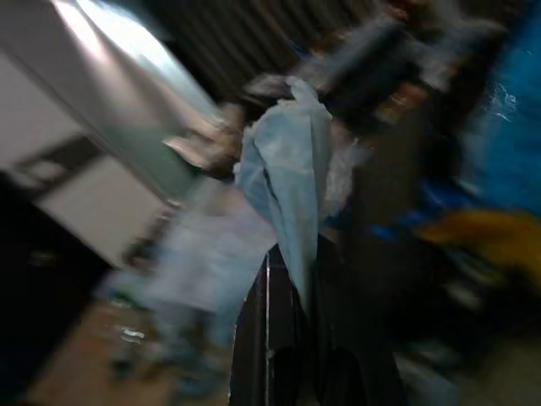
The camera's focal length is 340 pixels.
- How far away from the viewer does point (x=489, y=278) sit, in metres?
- Around 0.203 m.
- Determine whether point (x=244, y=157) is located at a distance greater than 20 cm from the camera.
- No.
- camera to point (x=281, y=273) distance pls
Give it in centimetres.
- Around 8.0 cm.
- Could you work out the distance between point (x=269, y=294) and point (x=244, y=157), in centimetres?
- Around 5.5 cm.
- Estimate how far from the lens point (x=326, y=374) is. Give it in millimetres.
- Around 67 mm.
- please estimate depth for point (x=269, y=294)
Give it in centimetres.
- Around 7.4 cm.
